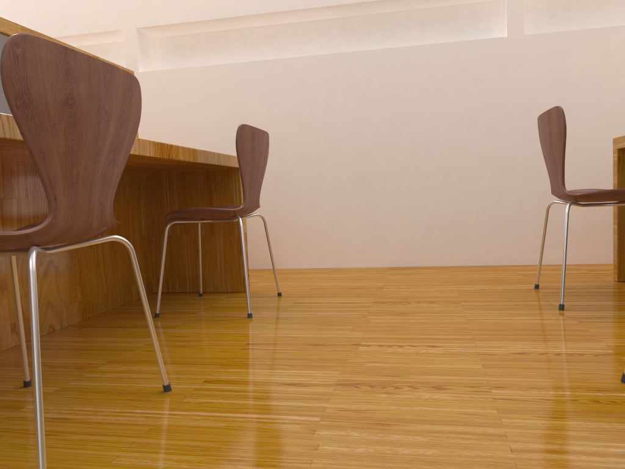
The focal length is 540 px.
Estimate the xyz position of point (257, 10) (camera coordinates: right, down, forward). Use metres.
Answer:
(-0.32, -1.28, 3.09)

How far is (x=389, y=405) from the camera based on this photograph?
108cm

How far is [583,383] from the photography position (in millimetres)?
1148

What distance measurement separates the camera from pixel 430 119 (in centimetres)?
295

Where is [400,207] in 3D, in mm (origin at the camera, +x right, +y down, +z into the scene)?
(489, -148, 3021)

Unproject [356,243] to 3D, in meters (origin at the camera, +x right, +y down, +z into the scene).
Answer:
(0.25, 0.05, 3.09)

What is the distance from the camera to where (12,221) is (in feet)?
5.46

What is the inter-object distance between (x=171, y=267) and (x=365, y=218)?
3.73 feet

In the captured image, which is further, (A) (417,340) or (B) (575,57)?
(B) (575,57)

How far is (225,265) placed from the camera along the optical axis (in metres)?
2.44

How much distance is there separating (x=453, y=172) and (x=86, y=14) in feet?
7.86

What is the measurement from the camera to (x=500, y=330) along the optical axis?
1.61 meters

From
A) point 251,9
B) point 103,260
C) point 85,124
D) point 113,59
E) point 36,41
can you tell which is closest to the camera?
point 36,41

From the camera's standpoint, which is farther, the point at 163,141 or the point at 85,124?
the point at 163,141

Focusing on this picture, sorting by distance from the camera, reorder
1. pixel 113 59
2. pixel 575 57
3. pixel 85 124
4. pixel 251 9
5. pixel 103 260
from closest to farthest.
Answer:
pixel 85 124 → pixel 103 260 → pixel 575 57 → pixel 251 9 → pixel 113 59

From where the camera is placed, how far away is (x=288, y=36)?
329 centimetres

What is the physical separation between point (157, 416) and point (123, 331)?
31.0 inches

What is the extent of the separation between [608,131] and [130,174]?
236 centimetres

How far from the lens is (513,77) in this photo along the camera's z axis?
2.85 m

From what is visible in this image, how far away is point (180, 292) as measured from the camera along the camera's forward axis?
2.49 m

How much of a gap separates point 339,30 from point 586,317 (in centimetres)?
223

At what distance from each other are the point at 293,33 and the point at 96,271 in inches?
76.8

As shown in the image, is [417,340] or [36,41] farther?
[417,340]
